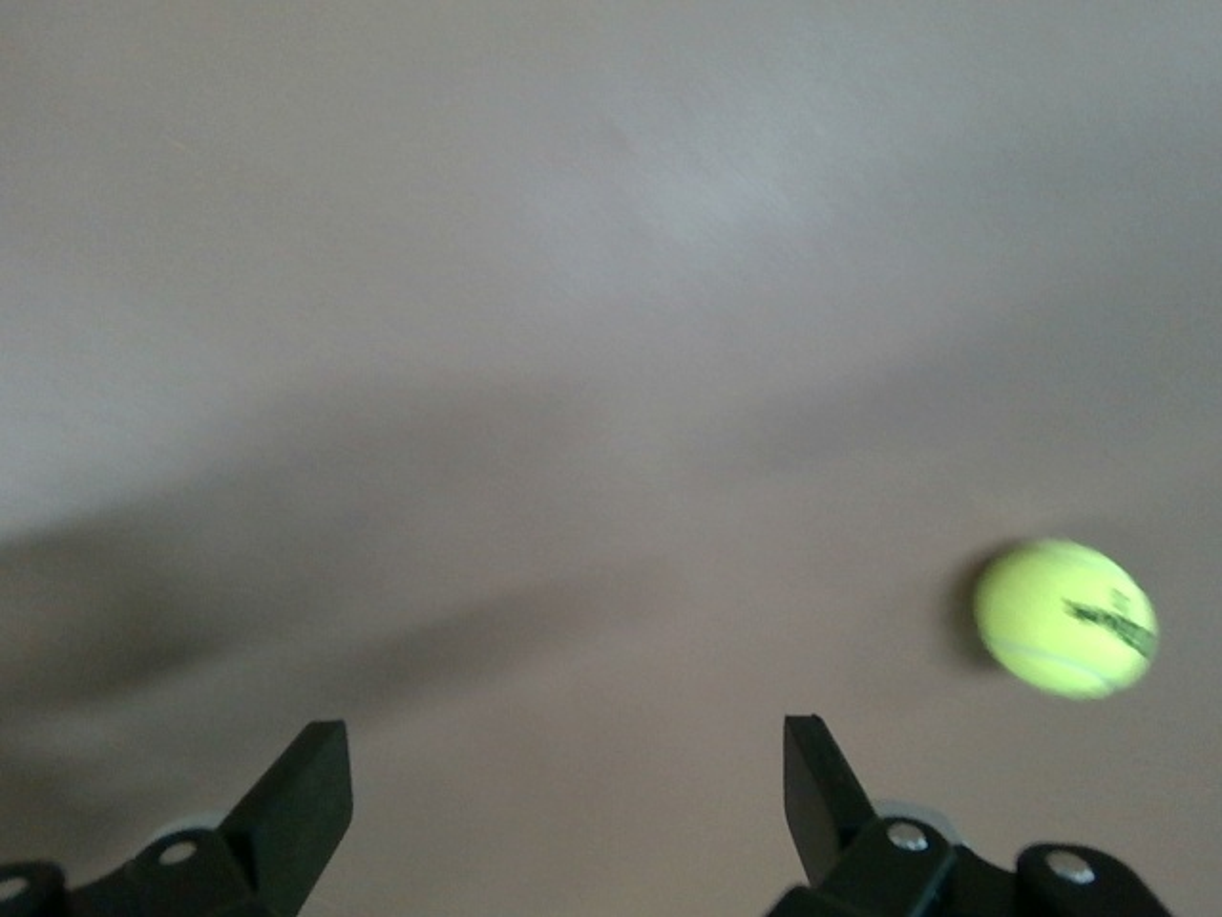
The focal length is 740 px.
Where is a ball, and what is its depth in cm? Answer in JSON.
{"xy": [1066, 621], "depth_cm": 31.9}
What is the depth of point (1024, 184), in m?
0.338
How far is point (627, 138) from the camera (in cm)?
31.2
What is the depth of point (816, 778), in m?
0.123
